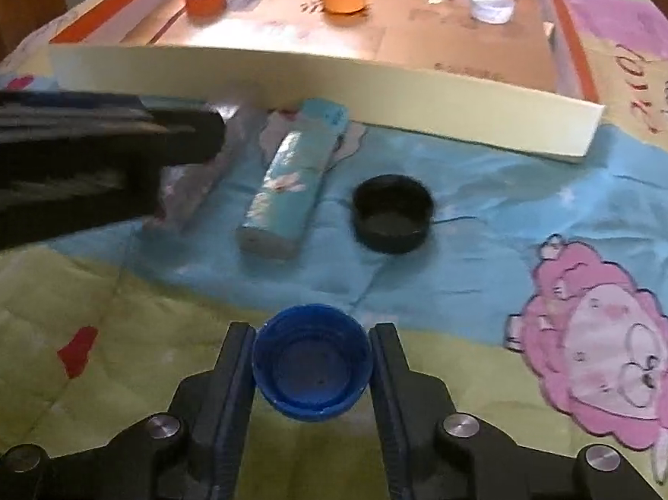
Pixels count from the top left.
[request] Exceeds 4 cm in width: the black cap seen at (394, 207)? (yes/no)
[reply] no
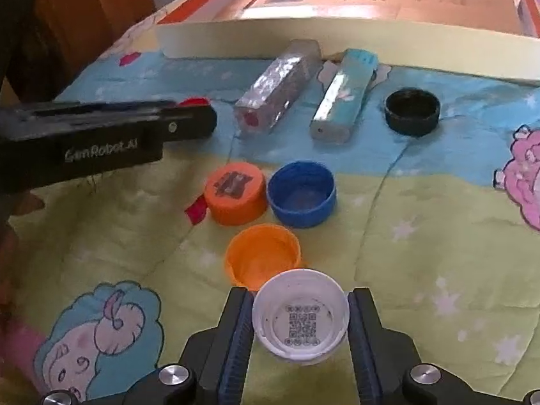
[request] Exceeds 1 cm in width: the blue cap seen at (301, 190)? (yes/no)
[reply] yes
